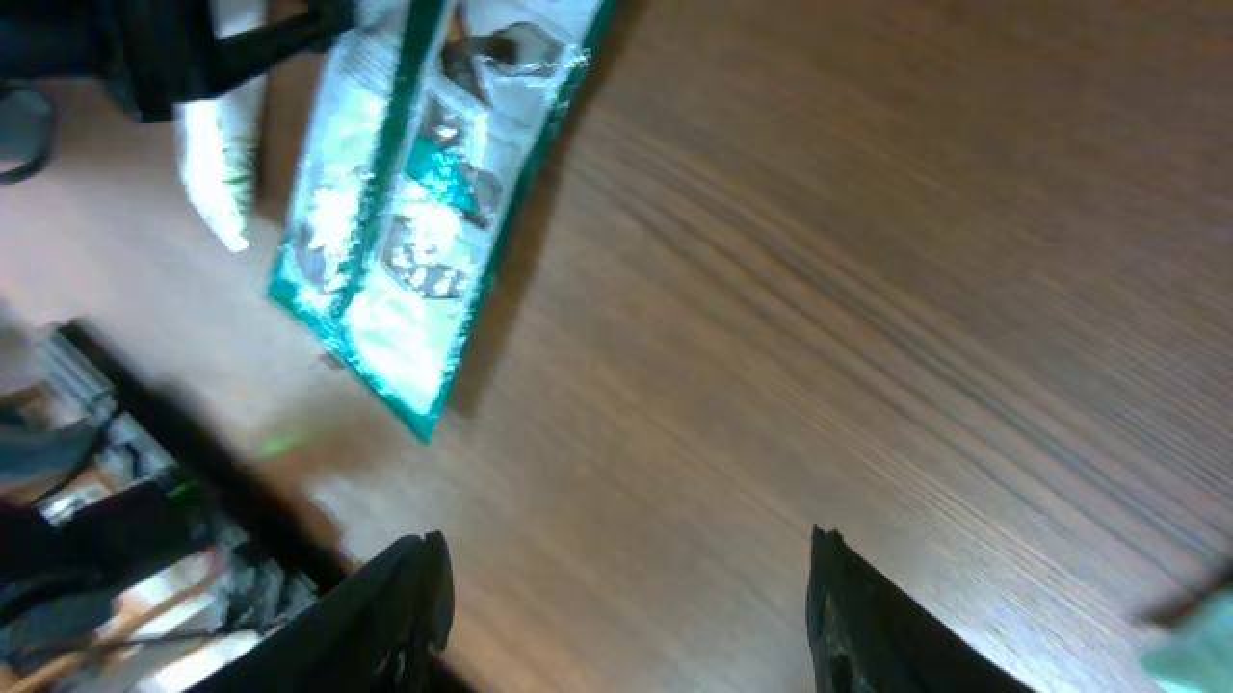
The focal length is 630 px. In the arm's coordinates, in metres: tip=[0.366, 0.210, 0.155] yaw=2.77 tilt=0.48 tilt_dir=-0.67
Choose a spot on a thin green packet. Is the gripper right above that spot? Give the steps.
Thin green packet: pixel (455, 74)
Where the gripper would land: (806, 324)
Gap right in the picture ≈ -0.147 m
Gap up in the picture ≈ 0.093 m
Picture right, in the arm's axes = (cos(yaw), sin(yaw)) = (cos(2.77), sin(2.77)) = (-0.932, 0.363)
Picture up, in the arm's axes = (-sin(yaw), cos(yaw)) = (-0.363, -0.932)
Move = gap right · picture right + gap up · picture up = -0.147 · (-0.932, 0.363) + 0.093 · (-0.363, -0.932) = (0.103, -0.140) m
Target = tip + move = (0.366, 0.210) + (0.103, -0.140) = (0.469, 0.070) m
Distance to move = √(0.103² + (-0.140)²) = 0.174 m
Lined up (within 0.02 m)? 0.174 ≥ 0.02, so no
